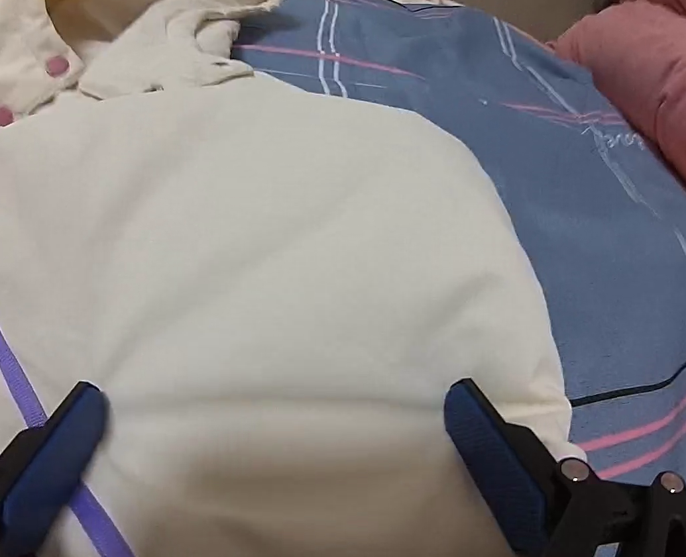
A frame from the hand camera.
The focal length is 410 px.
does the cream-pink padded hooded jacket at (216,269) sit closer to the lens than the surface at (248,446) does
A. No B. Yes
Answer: A
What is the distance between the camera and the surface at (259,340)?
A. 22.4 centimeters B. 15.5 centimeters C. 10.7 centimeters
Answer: C
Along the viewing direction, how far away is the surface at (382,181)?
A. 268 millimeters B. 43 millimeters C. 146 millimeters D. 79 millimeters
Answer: C
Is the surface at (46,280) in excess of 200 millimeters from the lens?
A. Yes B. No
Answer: B
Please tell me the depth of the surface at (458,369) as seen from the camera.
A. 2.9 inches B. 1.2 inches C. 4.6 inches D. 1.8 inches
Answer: C
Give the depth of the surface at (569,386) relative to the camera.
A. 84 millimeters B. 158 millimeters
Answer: B
